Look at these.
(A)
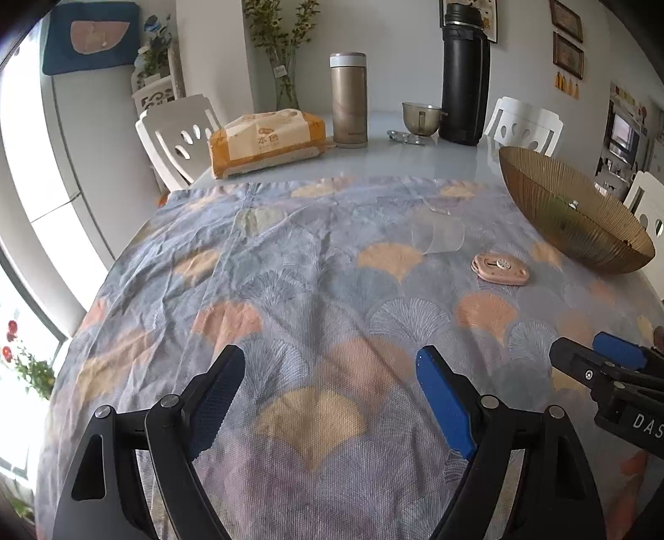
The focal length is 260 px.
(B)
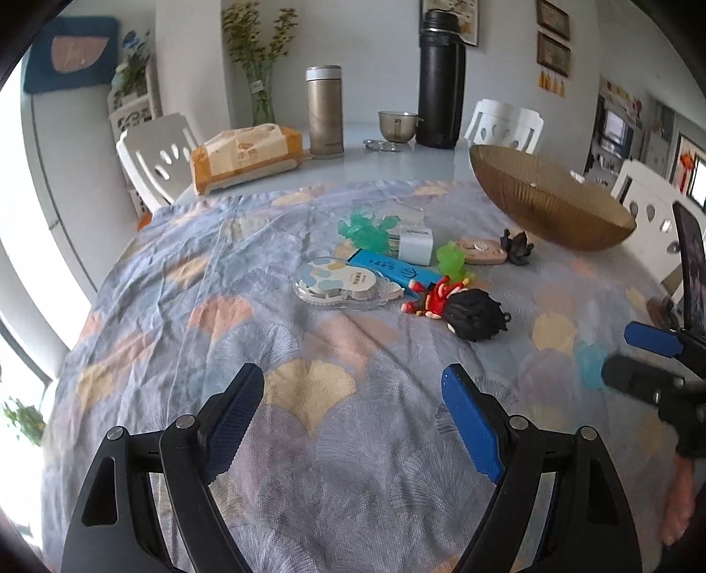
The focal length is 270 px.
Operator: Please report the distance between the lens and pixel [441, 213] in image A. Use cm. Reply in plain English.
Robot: Looks like 26.8 cm.
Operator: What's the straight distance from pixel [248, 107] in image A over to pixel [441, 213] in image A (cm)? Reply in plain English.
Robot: approx 75.1 cm
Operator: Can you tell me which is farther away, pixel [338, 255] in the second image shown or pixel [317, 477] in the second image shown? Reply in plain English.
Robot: It's pixel [338, 255] in the second image shown.
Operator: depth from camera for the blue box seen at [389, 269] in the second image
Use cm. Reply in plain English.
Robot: Looks like 20.8 cm.
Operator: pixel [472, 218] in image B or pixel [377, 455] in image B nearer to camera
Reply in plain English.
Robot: pixel [377, 455] in image B
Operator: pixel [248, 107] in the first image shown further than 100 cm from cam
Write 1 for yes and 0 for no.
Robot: 0
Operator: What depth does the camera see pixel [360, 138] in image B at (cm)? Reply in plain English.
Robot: It's about 63.9 cm away.
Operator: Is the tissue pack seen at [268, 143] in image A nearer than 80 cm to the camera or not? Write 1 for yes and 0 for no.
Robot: 1
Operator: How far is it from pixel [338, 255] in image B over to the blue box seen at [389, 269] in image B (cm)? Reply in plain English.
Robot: approx 5.4 cm
